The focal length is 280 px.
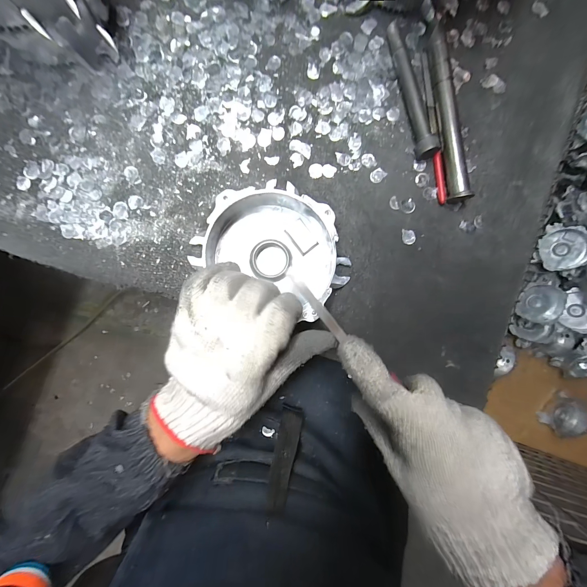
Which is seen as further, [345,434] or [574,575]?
[345,434]

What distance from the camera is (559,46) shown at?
32.2 centimetres

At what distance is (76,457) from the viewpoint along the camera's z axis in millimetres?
245

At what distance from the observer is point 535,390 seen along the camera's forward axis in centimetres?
96.8

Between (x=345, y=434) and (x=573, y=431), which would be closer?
(x=345, y=434)

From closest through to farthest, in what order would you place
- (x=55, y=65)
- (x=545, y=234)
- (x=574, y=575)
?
(x=574, y=575) → (x=55, y=65) → (x=545, y=234)

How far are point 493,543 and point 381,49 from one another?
459mm

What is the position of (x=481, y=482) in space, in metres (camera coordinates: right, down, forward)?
(0.128, 0.129, 0.188)

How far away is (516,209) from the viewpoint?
314 mm

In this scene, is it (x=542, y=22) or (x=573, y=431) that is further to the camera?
(x=573, y=431)

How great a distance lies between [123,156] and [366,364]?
0.328 meters

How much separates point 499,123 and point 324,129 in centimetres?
20.3

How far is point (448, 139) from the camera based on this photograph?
298 millimetres

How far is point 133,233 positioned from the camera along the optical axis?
11.67 inches

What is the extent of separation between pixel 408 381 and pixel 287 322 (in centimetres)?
12.9

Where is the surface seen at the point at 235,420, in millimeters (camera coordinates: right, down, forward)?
(-48, 104, 226)

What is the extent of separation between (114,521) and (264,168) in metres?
0.358

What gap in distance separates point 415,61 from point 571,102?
18.9 centimetres

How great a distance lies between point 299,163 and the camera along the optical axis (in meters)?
0.306

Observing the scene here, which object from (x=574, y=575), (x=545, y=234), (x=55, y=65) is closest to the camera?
(x=574, y=575)

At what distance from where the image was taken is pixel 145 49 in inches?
11.87

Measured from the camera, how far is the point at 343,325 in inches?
11.89

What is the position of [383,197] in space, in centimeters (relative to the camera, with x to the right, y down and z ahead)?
(10.1, -10.8, 30.8)
